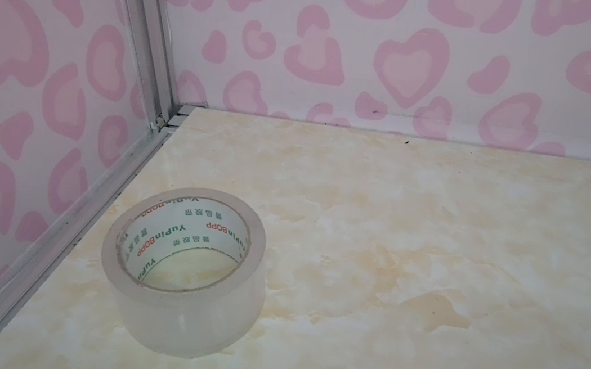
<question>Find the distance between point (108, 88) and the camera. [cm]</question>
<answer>It's 41.6 centimeters away.</answer>
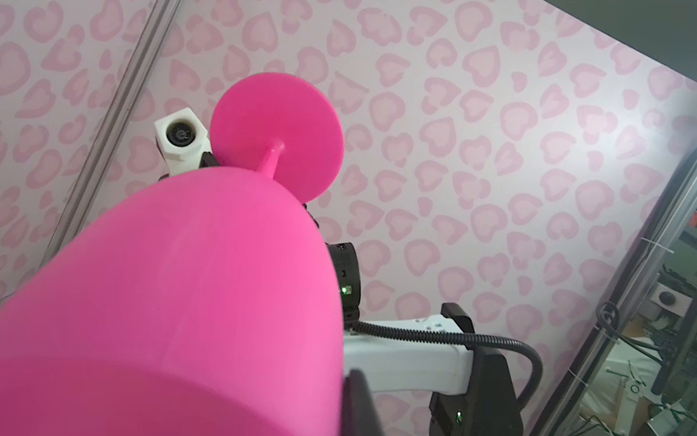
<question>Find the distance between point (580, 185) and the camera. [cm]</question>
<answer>It's 78.3 centimeters away.</answer>
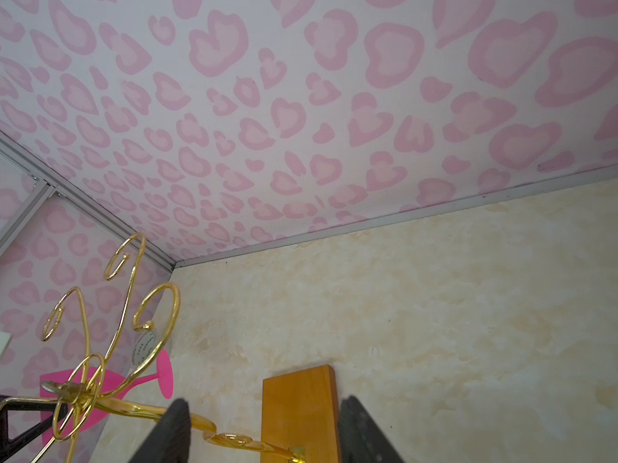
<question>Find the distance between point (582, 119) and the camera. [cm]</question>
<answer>It's 42.3 centimeters away.</answer>
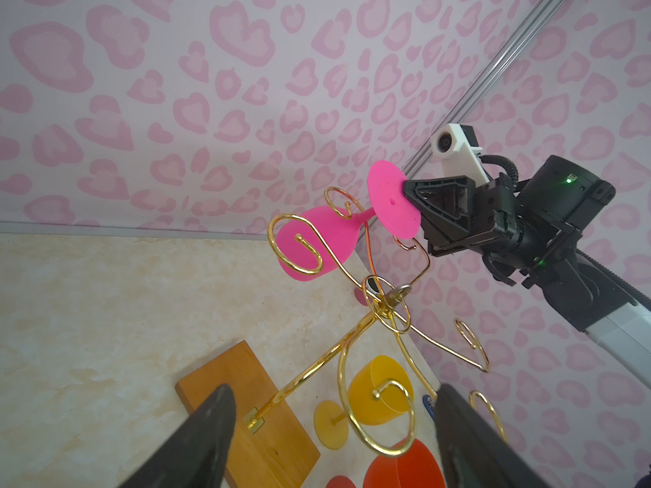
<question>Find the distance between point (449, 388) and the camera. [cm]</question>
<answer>It's 8.6 centimeters away.</answer>
